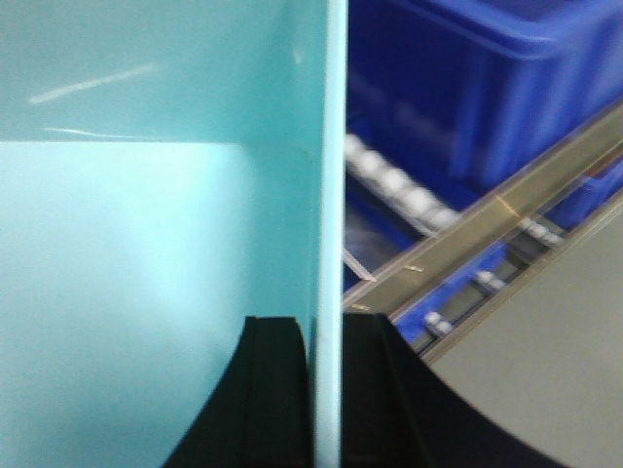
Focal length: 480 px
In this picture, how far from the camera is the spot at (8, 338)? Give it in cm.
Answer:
20 cm
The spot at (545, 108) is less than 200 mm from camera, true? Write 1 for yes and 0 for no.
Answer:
0
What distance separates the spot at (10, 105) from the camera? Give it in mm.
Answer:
226 mm
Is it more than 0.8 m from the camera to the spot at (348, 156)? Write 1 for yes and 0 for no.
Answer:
0
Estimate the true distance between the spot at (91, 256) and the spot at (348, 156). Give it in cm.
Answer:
36 cm
